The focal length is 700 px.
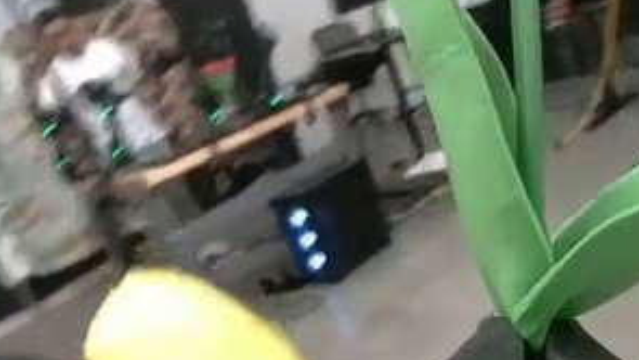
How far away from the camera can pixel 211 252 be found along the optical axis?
370.2cm

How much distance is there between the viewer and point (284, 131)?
156.06 inches

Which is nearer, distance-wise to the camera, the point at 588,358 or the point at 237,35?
the point at 588,358

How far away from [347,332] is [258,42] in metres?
1.86

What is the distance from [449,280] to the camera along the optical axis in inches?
120.75

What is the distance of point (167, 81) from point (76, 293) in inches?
91.08

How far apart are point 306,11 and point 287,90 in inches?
53.68

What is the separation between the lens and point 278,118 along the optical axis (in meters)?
3.66

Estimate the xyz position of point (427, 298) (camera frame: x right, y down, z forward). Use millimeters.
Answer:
(474, 514, 3015)

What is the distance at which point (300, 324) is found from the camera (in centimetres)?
331.6

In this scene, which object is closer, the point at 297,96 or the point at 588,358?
the point at 588,358

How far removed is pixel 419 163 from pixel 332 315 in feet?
5.42

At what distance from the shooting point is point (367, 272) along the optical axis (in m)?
3.60

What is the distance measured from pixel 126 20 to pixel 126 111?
49.1 centimetres

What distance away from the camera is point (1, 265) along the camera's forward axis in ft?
16.63

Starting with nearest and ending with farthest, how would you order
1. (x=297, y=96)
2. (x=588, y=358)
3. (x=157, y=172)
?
(x=588, y=358) < (x=157, y=172) < (x=297, y=96)

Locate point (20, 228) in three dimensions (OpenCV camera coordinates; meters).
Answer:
(-1.916, 0.337, 5.087)

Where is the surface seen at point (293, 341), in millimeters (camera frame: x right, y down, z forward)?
(-105, 715, 3153)

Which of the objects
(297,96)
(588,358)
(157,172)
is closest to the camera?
(588,358)

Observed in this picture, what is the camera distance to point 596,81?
4493 mm

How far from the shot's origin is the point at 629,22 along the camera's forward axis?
428.7cm

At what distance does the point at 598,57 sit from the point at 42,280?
13.459ft
